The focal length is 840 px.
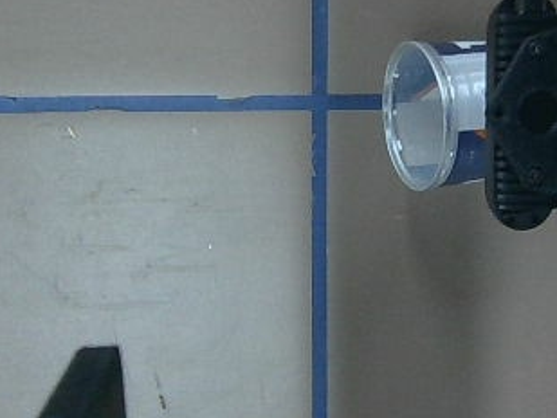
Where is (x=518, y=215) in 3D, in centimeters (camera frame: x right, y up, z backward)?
(8.9, -0.2, -31.1)

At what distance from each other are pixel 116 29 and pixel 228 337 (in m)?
0.20

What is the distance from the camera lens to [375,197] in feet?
1.74

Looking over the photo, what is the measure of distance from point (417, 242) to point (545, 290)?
9.0cm

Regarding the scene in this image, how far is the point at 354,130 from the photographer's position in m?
0.52

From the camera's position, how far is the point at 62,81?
0.52 m

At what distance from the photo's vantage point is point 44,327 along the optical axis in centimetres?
54.5

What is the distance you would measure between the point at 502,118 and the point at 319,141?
23.0cm

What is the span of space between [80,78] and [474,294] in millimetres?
282

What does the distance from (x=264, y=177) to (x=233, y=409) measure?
0.15 metres

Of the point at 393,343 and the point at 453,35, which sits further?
the point at 393,343

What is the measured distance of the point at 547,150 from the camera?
0.960 feet

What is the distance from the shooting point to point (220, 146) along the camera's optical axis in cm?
52.4

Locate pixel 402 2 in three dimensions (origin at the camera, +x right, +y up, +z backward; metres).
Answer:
(0.076, 0.127, -0.508)

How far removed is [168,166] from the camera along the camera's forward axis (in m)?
0.53

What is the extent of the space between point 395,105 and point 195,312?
0.615ft

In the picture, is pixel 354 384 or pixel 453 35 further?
pixel 354 384

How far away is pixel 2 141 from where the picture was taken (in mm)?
524

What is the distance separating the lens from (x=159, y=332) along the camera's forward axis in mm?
545

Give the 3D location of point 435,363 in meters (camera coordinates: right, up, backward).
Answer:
(0.102, -0.100, -0.548)
